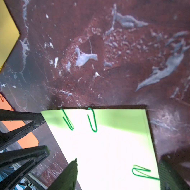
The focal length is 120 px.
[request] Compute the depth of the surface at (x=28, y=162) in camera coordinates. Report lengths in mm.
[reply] 149 mm
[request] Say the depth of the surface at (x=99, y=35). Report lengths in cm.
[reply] 8.5 cm
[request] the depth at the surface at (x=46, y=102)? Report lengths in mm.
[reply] 178 mm
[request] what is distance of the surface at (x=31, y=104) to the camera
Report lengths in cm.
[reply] 21.7 cm
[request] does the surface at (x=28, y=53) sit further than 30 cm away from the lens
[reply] Nope
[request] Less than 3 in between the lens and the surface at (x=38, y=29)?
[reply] Nope
